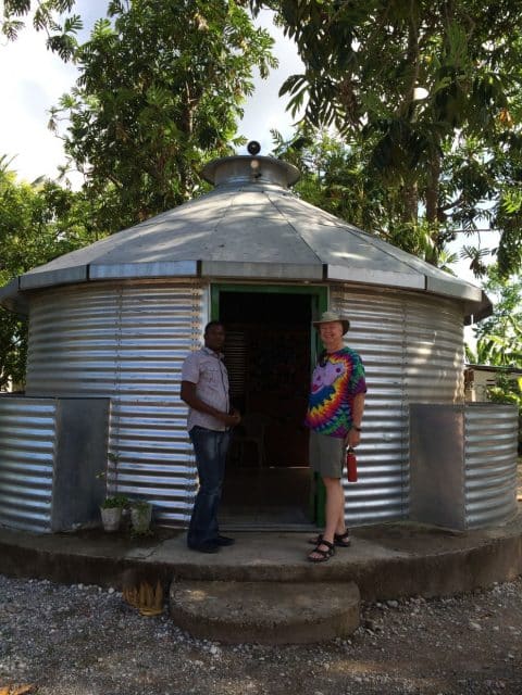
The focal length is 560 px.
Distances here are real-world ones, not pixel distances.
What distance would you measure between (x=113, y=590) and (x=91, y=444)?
4.66ft

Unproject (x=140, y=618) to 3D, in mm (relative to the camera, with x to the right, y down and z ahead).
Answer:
(-872, 1970, 4098)

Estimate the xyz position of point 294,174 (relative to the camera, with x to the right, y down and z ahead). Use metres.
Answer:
(0.52, -2.71, 8.81)

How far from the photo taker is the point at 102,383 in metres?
5.71

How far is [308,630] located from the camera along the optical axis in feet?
12.1

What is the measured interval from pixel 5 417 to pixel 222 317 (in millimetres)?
5352

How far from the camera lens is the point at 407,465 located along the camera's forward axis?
5.79 m

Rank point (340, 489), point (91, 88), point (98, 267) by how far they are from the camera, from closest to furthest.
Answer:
point (340, 489)
point (98, 267)
point (91, 88)

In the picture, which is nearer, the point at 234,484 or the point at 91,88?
the point at 234,484

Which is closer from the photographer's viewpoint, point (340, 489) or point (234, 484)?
point (340, 489)

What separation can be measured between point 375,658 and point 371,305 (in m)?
3.26

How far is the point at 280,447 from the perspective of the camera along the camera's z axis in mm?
10344

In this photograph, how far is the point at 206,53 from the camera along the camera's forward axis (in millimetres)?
14273

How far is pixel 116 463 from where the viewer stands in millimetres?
5531

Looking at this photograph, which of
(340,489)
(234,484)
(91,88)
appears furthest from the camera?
(91,88)

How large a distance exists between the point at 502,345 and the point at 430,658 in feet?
61.8

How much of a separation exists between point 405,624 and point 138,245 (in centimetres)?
432

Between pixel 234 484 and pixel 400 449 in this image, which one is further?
pixel 234 484

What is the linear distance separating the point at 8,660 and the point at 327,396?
2825mm

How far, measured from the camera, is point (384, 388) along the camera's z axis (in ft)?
18.9

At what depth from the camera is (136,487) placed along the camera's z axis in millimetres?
5453

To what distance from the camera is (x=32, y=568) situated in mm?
4770

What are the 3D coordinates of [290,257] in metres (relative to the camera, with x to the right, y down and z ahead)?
(0.29, -0.87, 5.48)
